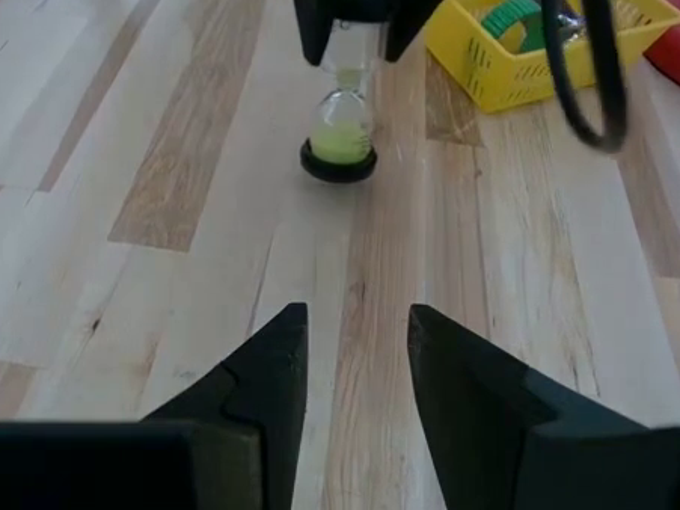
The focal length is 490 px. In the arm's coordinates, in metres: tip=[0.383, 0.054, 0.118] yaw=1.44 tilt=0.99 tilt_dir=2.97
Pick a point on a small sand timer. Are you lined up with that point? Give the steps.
Small sand timer: pixel (358, 11)
Going straight down, the gripper lands at: (315, 457)
Offset right in the image ~ 0.010 m
Offset up in the image ~ 0.162 m
Image right, in the arm's axes = (cos(yaw), sin(yaw)) = (cos(1.44), sin(1.44)) = (0.130, 0.991)
Image up, in the arm's axes = (-sin(yaw), cos(yaw)) = (-0.991, 0.130)
Move = offset right * image right + offset up * image up = 0.010 * (0.130, 0.991) + 0.162 * (-0.991, 0.130) = (-0.159, 0.031) m
Target = tip + move = (0.383, 0.054) + (-0.159, 0.031) = (0.224, 0.085) m
Distance to move = sqrt((-0.159)**2 + 0.031**2) = 0.162 m
Lined up (within 0.02 m)? 0.162 >= 0.02, so no
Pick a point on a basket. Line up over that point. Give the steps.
Basket: pixel (504, 79)
Going straight down, the gripper lands at: (315, 457)
Offset right in the image ~ 0.118 m
Offset up in the image ~ 0.218 m
Image right, in the arm's axes = (cos(yaw), sin(yaw)) = (cos(1.44), sin(1.44)) = (0.130, 0.991)
Image up, in the arm's axes = (-sin(yaw), cos(yaw)) = (-0.991, 0.130)
Move = offset right * image right + offset up * image up = 0.118 * (0.130, 0.991) + 0.218 * (-0.991, 0.130) = (-0.201, 0.145) m
Target = tip + move = (0.383, 0.054) + (-0.201, 0.145) = (0.182, 0.199) m
Distance to move = sqrt((-0.201)**2 + 0.145**2) = 0.248 m
Already lined up (within 0.02 m)? 0.248 >= 0.02, so no
